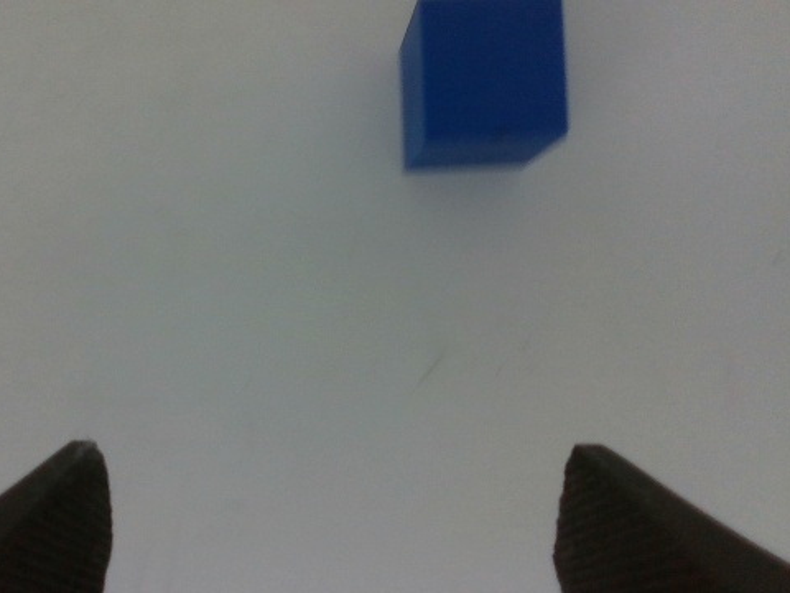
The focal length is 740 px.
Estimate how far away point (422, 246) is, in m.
0.308
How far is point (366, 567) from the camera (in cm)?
31.2
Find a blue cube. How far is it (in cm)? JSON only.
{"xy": [481, 56], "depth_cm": 26.0}
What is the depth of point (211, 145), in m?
0.310
